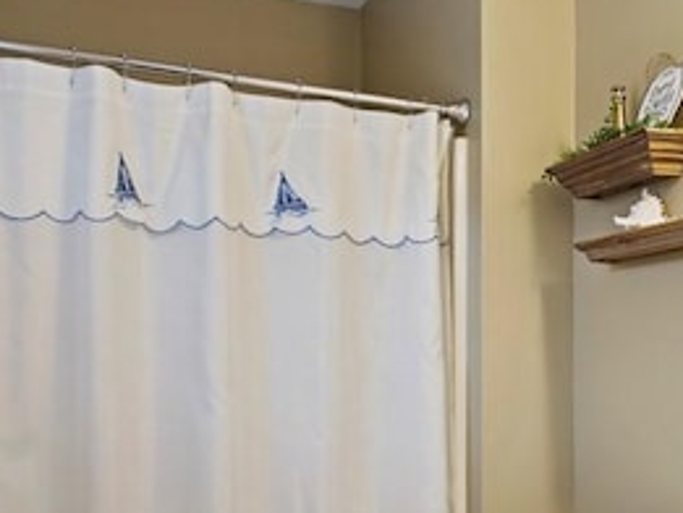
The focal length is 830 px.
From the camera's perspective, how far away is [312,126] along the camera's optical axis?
5.96 feet

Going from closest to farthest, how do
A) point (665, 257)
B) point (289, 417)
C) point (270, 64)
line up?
point (665, 257), point (289, 417), point (270, 64)

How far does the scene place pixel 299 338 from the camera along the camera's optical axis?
1756 mm

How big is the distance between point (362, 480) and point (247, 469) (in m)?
0.24

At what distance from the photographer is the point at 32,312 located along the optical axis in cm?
164

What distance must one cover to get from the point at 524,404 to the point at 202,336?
2.23 feet

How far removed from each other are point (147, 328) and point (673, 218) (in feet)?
3.32

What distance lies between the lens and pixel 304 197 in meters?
1.79

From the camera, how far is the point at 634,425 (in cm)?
153

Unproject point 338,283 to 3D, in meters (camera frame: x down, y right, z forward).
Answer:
(0.06, 0.00, 1.79)

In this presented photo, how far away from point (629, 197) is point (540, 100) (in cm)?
34

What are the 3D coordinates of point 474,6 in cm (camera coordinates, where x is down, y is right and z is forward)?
(-54, 30, 185)

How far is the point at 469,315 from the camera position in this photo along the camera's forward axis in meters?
1.80

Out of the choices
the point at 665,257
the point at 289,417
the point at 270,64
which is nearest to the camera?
the point at 665,257

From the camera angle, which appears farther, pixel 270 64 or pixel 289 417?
pixel 270 64

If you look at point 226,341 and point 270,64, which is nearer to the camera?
point 226,341

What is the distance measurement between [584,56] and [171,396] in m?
1.12

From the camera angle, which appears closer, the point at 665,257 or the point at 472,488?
the point at 665,257

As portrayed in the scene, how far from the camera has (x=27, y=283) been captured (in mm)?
1650

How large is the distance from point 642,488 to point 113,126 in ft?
4.01

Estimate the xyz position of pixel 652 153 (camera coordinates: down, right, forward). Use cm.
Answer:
(-19, 55, 143)

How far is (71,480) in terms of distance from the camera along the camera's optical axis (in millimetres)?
1622

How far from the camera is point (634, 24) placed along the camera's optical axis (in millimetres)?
1635
